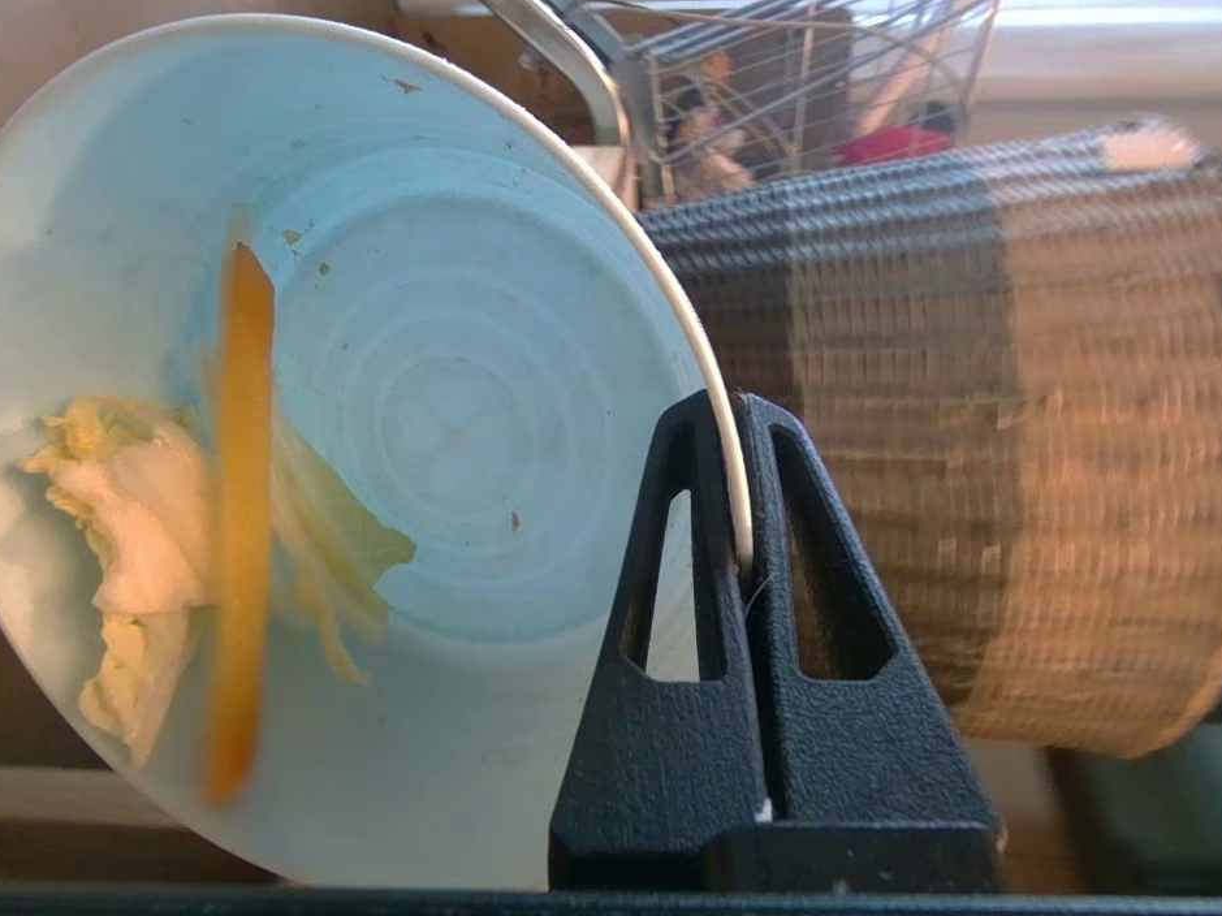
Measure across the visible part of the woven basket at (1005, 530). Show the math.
Actual size: about 37.9 cm
Opposite edges: (954, 153), (1035, 743)
Apparent size = sqrt((1035 - 954)^2 + (743 - 153)^2) = 596 px
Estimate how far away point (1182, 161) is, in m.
0.48
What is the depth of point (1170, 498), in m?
0.46
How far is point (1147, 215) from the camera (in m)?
0.47
